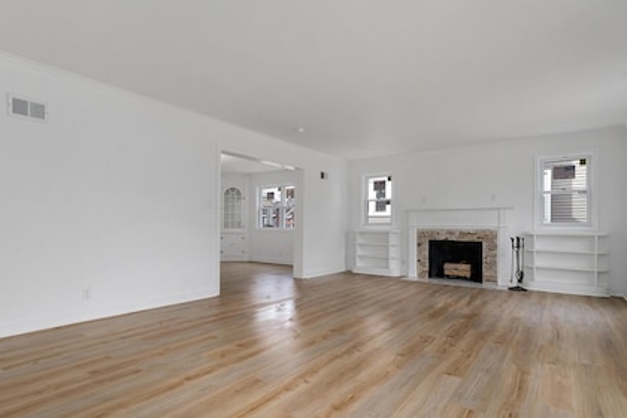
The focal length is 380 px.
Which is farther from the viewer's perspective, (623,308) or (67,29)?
(623,308)

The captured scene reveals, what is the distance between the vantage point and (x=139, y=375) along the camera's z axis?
8.29 feet

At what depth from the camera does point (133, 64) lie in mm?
3679

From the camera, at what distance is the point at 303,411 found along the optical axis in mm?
2085

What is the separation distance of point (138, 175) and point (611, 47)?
4961 mm

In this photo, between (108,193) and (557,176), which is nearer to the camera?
(108,193)

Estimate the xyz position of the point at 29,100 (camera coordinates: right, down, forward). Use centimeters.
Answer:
(-280, -105, 357)

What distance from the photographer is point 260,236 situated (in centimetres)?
1087

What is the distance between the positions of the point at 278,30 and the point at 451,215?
562 cm

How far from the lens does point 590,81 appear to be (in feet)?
14.3

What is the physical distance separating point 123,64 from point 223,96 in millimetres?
1186

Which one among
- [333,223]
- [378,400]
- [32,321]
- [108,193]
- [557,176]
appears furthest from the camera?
[333,223]

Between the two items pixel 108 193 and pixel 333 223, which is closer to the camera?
pixel 108 193

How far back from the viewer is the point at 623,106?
5337mm

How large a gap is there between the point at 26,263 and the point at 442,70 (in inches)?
179

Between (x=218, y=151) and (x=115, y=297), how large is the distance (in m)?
2.51

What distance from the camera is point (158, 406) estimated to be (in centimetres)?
209

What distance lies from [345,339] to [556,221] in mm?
5116

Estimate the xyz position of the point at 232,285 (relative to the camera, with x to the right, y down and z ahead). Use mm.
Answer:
(-1471, 1384, 6548)

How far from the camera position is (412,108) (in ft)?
16.9

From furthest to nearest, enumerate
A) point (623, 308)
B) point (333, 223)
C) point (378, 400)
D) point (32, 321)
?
point (333, 223)
point (623, 308)
point (32, 321)
point (378, 400)

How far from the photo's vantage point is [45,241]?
3.60m

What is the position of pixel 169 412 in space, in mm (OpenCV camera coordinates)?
(-819, 1155, 2020)
